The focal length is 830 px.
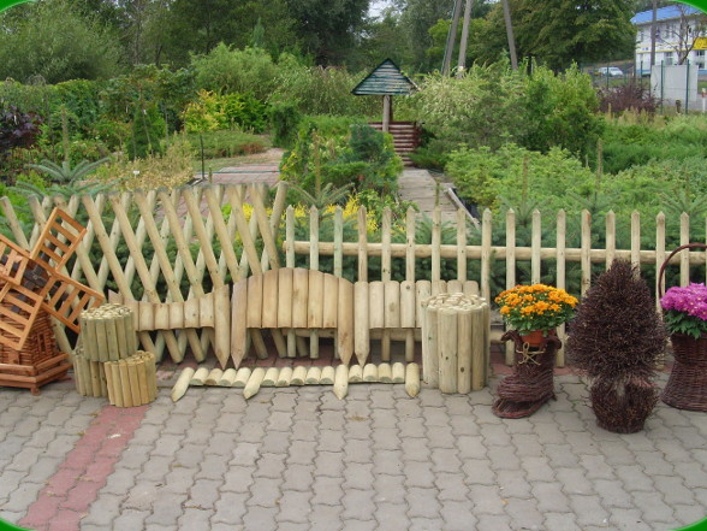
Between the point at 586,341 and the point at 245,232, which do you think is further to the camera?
the point at 245,232

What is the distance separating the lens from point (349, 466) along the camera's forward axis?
522 cm

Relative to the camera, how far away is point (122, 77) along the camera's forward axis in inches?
869

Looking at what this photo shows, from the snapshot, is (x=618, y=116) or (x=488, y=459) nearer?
(x=488, y=459)

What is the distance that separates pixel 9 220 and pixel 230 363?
2.16 meters

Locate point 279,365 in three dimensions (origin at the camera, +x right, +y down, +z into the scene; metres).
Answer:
(-0.62, 0.84, 6.99)

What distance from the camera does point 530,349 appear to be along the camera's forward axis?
595 cm

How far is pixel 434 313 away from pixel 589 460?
1.59 meters

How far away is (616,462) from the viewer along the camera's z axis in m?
5.23

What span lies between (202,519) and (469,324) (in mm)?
2497

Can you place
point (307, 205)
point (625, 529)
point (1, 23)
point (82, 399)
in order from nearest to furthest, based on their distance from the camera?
point (625, 529) → point (82, 399) → point (307, 205) → point (1, 23)

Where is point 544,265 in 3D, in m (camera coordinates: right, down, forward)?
(1.60, 0.00, 7.02)

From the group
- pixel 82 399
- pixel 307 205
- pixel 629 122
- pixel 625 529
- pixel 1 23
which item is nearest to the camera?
pixel 625 529

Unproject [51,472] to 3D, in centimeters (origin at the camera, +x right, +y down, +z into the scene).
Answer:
(-190, 130, 524)

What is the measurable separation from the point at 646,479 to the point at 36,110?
17.8m

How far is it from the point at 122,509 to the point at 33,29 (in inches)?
1030

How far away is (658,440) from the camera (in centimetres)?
553

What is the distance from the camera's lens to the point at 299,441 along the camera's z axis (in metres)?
5.59

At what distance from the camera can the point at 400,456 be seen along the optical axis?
534cm

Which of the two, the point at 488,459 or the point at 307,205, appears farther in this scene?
the point at 307,205

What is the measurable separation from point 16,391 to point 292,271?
7.80 feet

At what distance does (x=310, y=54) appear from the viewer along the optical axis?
39.1 metres

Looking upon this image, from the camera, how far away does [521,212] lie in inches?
286
